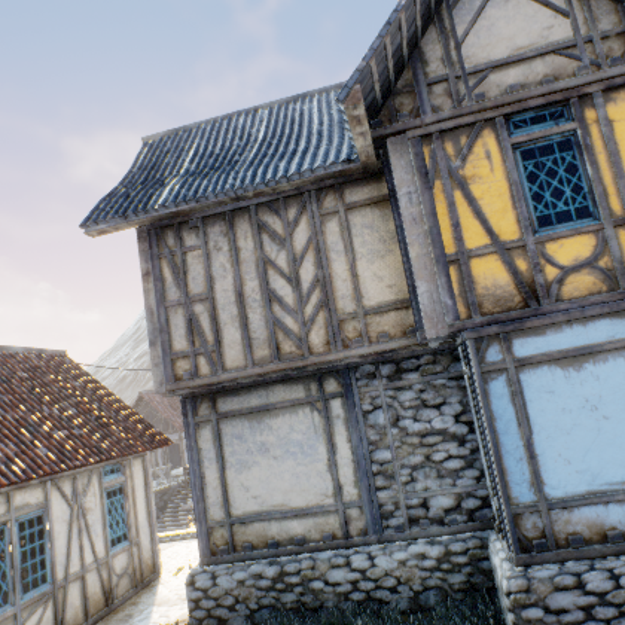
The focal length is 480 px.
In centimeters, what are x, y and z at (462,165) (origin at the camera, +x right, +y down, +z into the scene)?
(214, -207, 666)

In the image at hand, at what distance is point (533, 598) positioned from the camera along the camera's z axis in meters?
5.39

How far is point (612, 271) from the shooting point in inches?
236

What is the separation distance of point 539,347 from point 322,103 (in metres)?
6.92

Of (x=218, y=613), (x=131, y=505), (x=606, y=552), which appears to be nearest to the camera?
(x=606, y=552)

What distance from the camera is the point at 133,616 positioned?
30.4ft

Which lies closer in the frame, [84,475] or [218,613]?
[218,613]

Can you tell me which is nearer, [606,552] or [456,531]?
[606,552]

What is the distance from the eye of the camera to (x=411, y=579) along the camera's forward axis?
722 cm

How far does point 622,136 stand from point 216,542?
8833mm

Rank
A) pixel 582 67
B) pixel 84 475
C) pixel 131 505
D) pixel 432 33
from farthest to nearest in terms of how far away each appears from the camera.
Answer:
pixel 131 505 → pixel 84 475 → pixel 432 33 → pixel 582 67

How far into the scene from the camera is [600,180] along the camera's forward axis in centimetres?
615

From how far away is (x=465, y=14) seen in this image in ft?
22.7

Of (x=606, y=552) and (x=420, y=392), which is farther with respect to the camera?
(x=420, y=392)

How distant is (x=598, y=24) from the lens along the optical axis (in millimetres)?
6455

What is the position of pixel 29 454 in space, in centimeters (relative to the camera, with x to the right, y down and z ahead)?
(-513, 260, 897)

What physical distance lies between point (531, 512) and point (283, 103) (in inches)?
366

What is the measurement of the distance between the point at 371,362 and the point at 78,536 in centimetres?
658

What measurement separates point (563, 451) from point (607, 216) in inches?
123

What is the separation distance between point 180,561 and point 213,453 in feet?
18.8

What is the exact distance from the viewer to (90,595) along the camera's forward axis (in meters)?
9.28

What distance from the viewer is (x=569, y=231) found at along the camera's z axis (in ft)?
20.2

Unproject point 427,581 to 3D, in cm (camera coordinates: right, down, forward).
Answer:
(179, 414, 716)
